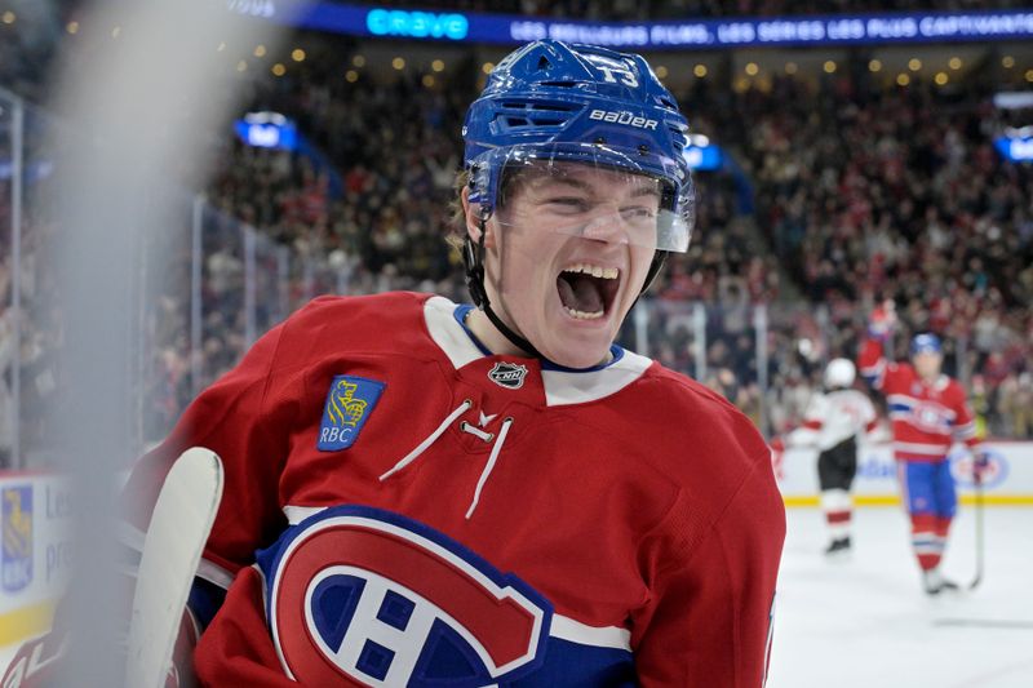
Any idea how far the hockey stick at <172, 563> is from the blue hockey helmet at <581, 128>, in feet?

2

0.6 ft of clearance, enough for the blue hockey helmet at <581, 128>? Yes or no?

no

